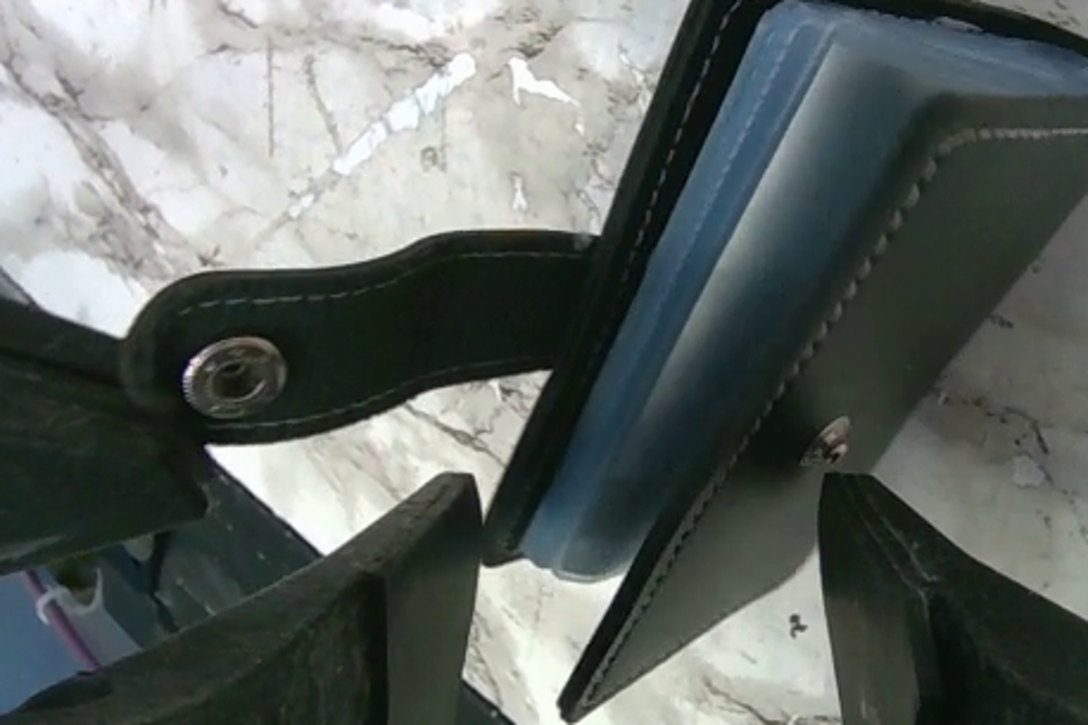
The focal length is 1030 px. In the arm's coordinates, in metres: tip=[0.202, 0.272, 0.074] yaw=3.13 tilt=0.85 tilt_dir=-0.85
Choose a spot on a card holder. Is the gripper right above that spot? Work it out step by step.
Card holder: at (856, 288)
Where the gripper would land: (651, 492)
Gap right in the image ≈ 0.038 m
Gap up in the image ≈ 0.036 m
Image right, in the arm's axes = (cos(yaw), sin(yaw)) = (cos(3.13), sin(3.13)) = (-1.000, 0.012)
Image up, in the arm's axes = (-sin(yaw), cos(yaw)) = (-0.012, -1.000)
Move = gap right × image right + gap up × image up = 0.038 × (-1.000, 0.012) + 0.036 × (-0.012, -1.000) = (-0.038, -0.036) m
Goal = tip + move = (0.202, 0.272) + (-0.038, -0.036) = (0.164, 0.236) m
Distance to move = √((-0.038)² + (-0.036)²) = 0.052 m
Lined up (within 0.02 m)? 0.052 ≥ 0.02, so no
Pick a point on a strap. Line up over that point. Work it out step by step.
Strap: at (450, 312)
Where the gripper would land: (651, 492)
Gap right in the image ≈ -0.003 m
Gap up in the image ≈ 0.033 m
Image right, in the arm's axes = (cos(yaw), sin(yaw)) = (cos(3.13), sin(3.13)) = (-1.000, 0.012)
Image up, in the arm's axes = (-sin(yaw), cos(yaw)) = (-0.012, -1.000)
Move = gap right × image right + gap up × image up = -0.003 × (-1.000, 0.012) + 0.033 × (-0.012, -1.000) = (0.003, -0.033) m
Goal = tip + move = (0.202, 0.272) + (0.003, -0.033) = (0.205, 0.239) m
Distance to move = √(0.003² + (-0.033)²) = 0.033 m
Lined up before moving (within 0.02 m)? 0.033 ≥ 0.02, so no
